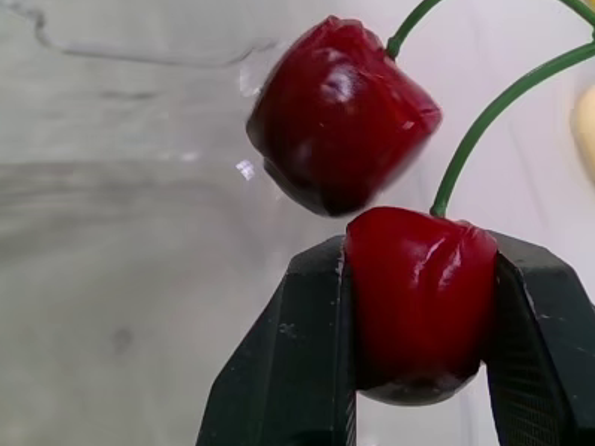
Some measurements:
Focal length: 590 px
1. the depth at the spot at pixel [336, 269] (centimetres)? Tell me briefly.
Depth: 8.0 centimetres.
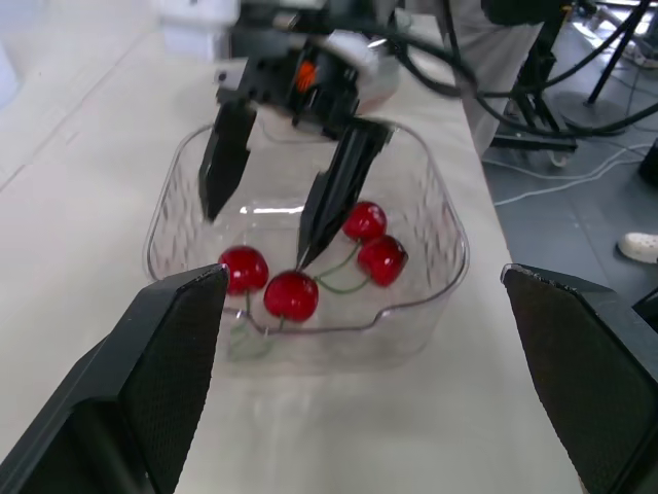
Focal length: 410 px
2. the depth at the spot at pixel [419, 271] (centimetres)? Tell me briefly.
Depth: 27.0 centimetres.
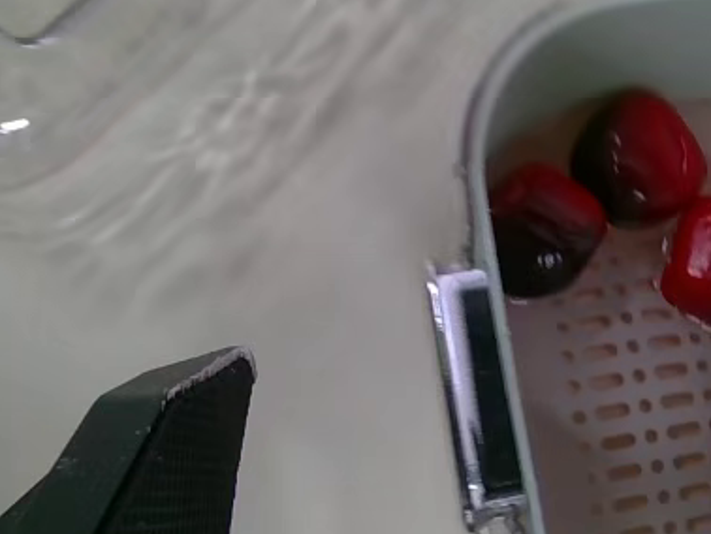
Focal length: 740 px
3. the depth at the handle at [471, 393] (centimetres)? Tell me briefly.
Depth: 12.6 centimetres.
